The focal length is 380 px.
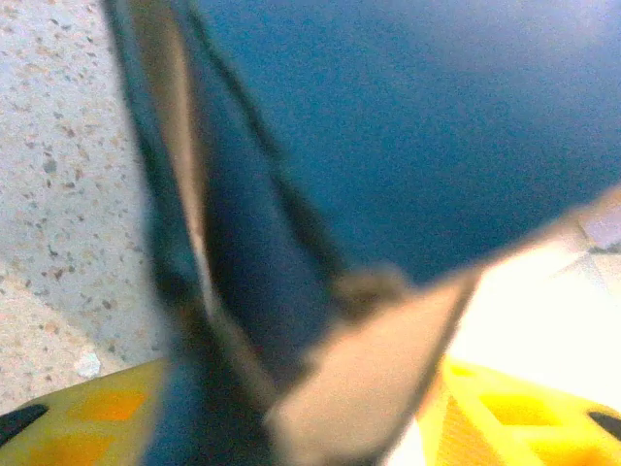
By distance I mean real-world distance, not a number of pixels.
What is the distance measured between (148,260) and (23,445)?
8.6 centimetres

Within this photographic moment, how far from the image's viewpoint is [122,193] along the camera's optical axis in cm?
13.9

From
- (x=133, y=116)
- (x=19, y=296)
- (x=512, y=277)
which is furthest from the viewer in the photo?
(x=512, y=277)

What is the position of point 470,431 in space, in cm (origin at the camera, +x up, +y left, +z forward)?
(-3.3, -2.6, 6.2)

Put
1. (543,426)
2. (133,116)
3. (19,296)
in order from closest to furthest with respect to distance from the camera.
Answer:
(543,426)
(19,296)
(133,116)

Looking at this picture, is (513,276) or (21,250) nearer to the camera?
(21,250)

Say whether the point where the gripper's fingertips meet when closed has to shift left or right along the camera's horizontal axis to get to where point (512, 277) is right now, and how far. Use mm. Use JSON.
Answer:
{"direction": "right", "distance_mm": 96}

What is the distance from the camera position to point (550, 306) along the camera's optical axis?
0.600 feet

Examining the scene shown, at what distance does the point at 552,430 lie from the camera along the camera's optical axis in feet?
0.188

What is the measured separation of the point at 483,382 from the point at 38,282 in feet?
0.444

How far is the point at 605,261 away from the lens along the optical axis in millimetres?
201

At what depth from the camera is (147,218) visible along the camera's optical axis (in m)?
0.140

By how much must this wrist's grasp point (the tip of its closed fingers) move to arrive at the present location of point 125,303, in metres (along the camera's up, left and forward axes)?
(0.010, 0.066, 0.038)

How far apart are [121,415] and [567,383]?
190mm

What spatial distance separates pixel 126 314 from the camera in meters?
0.130

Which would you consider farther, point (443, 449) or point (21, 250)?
point (21, 250)

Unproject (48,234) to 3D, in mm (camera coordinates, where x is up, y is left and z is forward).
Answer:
(-1, 91, 129)

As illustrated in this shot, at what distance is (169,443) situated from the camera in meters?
0.066

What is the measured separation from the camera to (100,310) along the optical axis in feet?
0.420

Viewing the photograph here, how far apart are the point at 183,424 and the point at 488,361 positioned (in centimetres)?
14.0

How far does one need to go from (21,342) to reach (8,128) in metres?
0.075

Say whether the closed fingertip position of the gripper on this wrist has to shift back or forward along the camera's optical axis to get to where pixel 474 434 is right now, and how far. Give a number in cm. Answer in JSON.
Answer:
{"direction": "back", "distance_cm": 3.3}

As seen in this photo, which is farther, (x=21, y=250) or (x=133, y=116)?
(x=133, y=116)

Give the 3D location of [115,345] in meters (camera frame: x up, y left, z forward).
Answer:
(-0.038, 0.066, 0.127)

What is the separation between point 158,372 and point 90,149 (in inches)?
3.96

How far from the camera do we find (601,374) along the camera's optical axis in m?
0.182

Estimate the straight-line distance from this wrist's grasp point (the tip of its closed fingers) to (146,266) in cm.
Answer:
7.7
